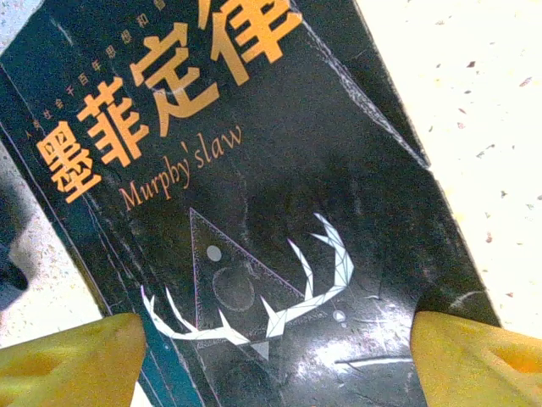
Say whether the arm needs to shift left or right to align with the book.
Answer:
Left.
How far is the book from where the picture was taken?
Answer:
~11.3 cm.
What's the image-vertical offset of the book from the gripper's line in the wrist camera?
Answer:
Up by 3.9 cm.
